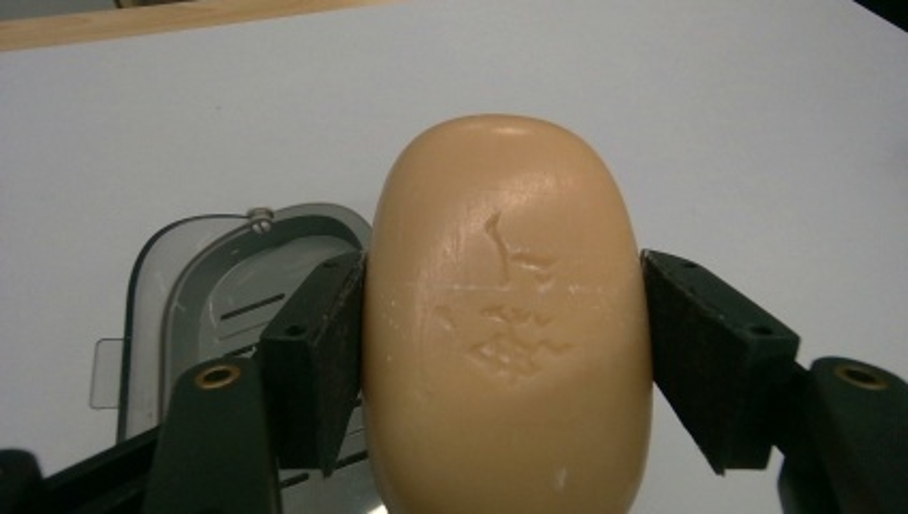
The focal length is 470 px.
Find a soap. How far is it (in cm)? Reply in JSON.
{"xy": [508, 375], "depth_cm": 7.5}
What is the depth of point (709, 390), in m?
0.073
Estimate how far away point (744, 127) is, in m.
0.324
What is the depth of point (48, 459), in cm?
16.7
